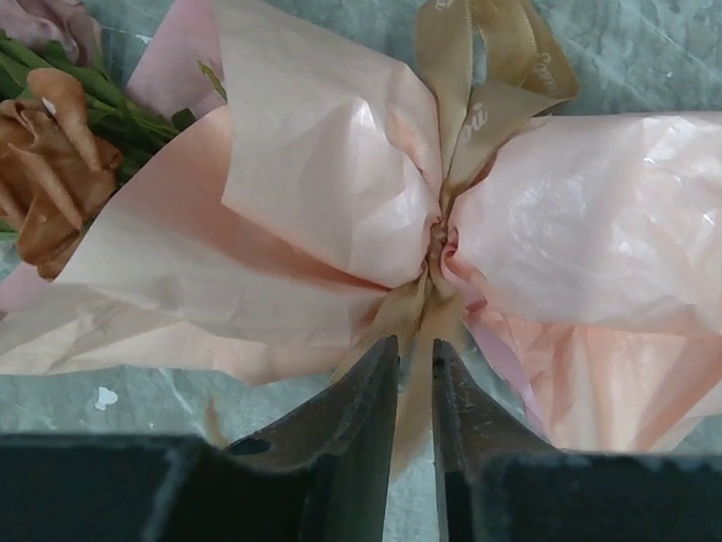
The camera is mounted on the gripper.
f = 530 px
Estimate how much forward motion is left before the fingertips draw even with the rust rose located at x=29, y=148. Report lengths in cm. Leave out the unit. 5.2
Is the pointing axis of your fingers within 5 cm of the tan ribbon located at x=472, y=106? yes
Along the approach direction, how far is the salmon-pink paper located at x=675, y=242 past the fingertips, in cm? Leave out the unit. 5.4
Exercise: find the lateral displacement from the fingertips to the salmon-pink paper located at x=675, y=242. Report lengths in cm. right: 9.2
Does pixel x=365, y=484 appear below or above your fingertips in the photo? below
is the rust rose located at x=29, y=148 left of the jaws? yes
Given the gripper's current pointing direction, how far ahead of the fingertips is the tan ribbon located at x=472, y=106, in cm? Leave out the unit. 9.3
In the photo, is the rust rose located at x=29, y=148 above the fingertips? yes
